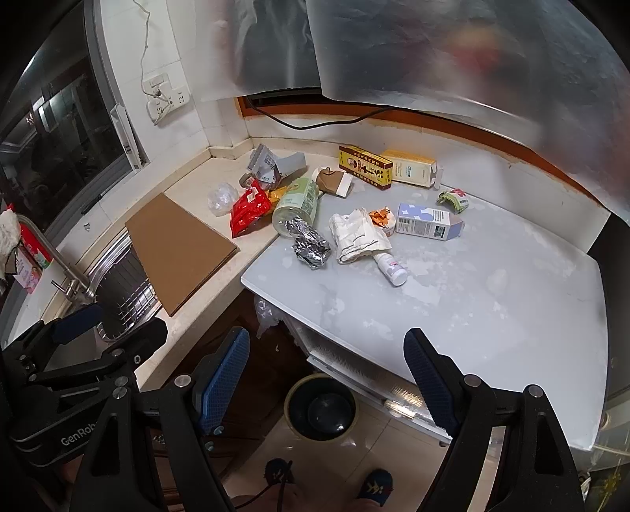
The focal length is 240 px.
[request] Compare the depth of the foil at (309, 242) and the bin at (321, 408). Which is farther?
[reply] the bin
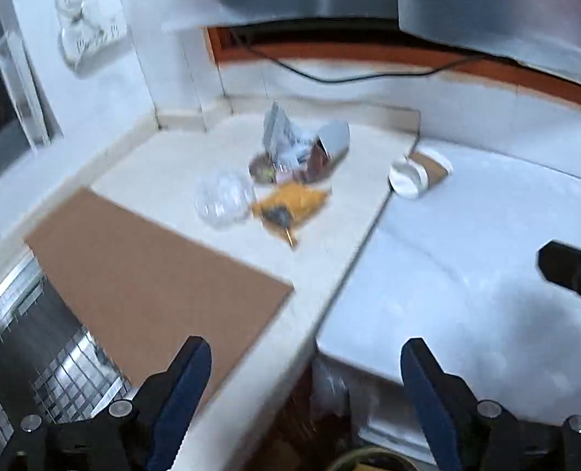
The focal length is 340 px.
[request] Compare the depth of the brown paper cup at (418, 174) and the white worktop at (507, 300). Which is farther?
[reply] the brown paper cup
